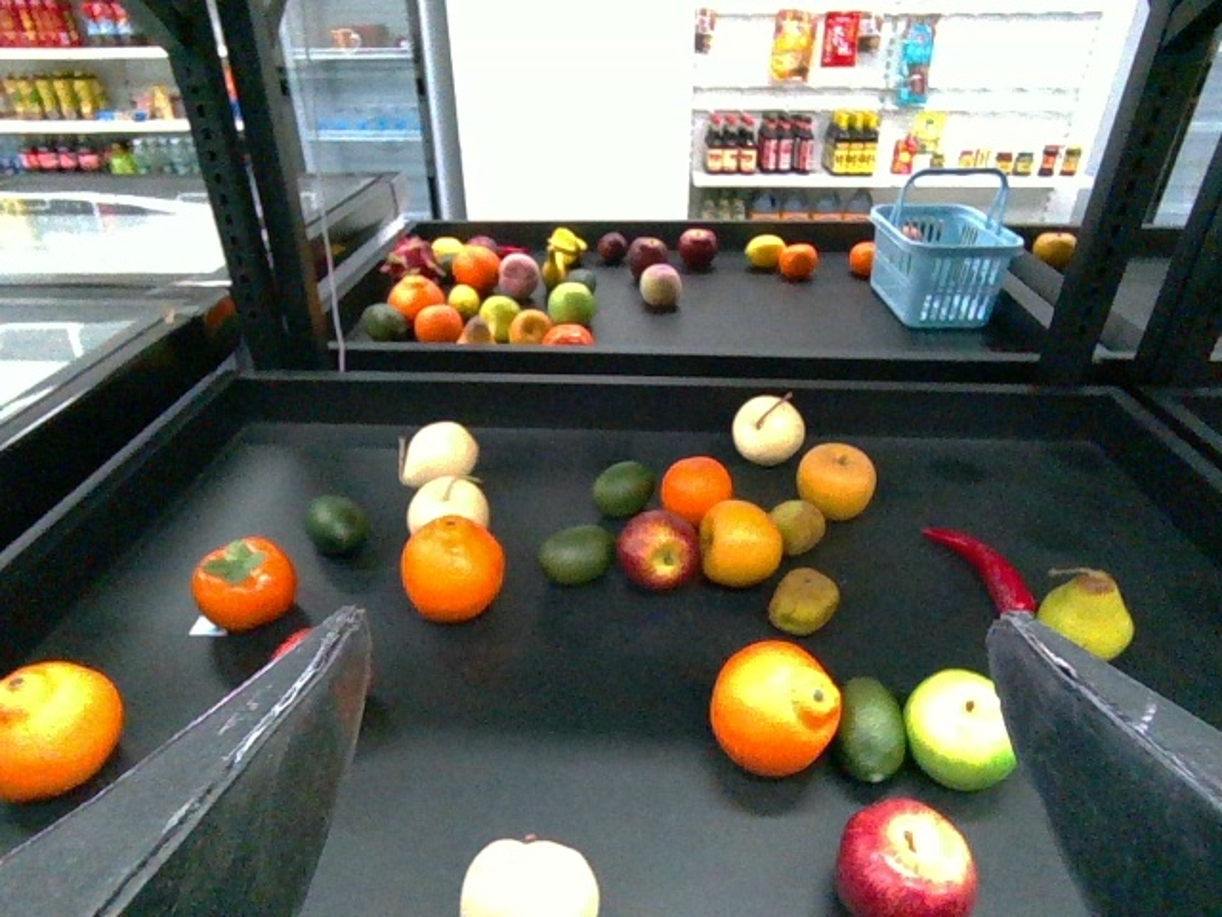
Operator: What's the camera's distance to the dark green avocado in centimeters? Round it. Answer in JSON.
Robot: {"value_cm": 57}
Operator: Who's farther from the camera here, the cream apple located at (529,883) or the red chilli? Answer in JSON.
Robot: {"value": "red chilli"}
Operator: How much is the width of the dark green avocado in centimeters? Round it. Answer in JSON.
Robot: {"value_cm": 5}
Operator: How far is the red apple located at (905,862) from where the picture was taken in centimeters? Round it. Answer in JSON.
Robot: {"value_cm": 46}
